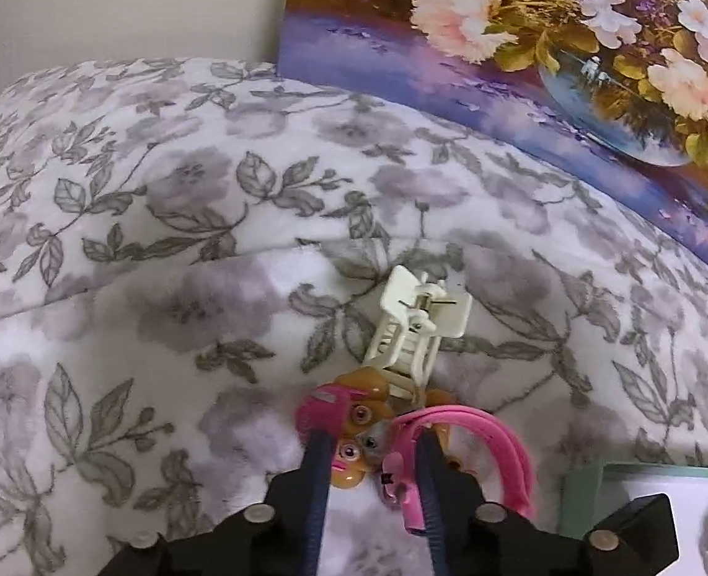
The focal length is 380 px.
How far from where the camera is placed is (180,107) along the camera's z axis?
291 mm

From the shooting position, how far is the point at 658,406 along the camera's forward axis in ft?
0.618

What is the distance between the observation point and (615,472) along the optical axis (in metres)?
0.144

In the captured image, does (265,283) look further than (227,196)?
No

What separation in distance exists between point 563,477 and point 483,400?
63mm

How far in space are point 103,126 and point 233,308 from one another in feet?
0.822

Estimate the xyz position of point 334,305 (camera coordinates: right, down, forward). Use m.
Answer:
(-0.010, 0.009, 0.197)

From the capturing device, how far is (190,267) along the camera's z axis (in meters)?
0.184

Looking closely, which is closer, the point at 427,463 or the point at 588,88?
the point at 427,463

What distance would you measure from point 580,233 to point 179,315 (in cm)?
28.6

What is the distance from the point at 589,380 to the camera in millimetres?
192

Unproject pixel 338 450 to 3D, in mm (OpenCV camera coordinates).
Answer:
(-6, 57, 127)

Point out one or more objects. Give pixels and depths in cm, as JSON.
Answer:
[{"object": "tray", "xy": [581, 476], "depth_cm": 14.3}, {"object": "pink toy watch", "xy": [372, 444], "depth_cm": 13.0}, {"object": "flowered bed", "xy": [122, 292], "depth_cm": 17.2}, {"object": "cream hair clip", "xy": [415, 326], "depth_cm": 15.1}]

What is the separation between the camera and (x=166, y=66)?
341mm

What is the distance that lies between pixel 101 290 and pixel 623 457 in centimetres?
30.4

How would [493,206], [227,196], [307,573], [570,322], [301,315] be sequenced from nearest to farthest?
1. [307,573]
2. [301,315]
3. [570,322]
4. [227,196]
5. [493,206]

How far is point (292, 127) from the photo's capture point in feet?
0.922

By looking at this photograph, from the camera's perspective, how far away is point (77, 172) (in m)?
0.237
